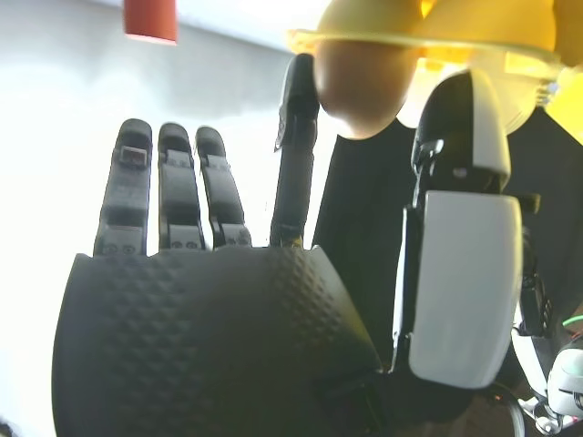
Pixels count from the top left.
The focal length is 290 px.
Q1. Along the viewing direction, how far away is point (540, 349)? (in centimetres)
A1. 27.9 centimetres

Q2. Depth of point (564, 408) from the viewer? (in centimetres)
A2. 25.3 centimetres

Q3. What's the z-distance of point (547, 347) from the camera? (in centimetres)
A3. 27.8 centimetres

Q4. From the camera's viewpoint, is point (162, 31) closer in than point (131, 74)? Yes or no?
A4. Yes

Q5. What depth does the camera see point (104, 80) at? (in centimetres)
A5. 26.8 centimetres

